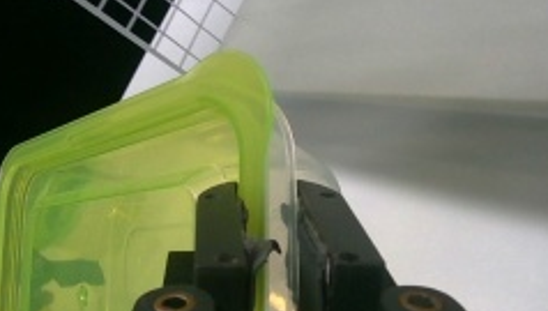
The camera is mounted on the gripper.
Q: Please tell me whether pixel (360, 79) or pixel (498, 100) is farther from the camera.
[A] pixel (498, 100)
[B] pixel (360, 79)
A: B
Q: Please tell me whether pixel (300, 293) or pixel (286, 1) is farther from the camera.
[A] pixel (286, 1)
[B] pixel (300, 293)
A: A
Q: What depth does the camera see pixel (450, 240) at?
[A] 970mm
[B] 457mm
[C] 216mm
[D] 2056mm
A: C
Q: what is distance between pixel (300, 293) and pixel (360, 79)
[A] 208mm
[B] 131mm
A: A
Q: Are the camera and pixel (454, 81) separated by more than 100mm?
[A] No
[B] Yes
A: B
